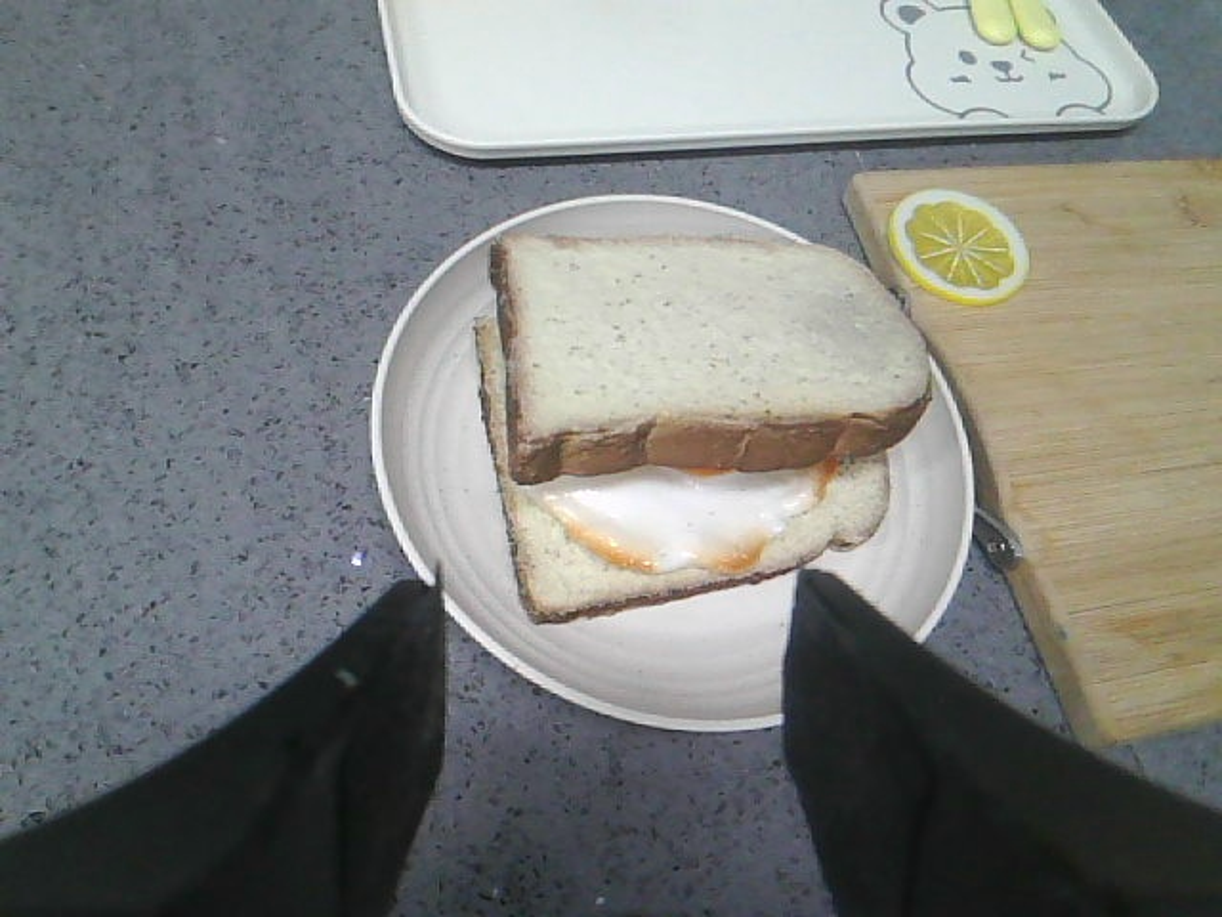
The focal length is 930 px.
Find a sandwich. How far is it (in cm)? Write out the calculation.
Location: (697, 402)
Edge pixels: (487, 436), (927, 359)
Size in the image = √((927 − 487)² + (436 − 359)²) = 447 px
True size ≈ 14.4 cm
Distance = focal length × true size / size in the image = 930 × 14.4 / 447 = 30.0 cm
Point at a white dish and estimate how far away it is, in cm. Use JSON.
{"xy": [524, 77], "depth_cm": 41.4}
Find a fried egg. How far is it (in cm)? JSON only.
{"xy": [652, 520], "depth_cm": 28.8}
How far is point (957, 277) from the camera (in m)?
0.37
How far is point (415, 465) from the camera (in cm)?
29.8
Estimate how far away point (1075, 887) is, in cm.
6.2
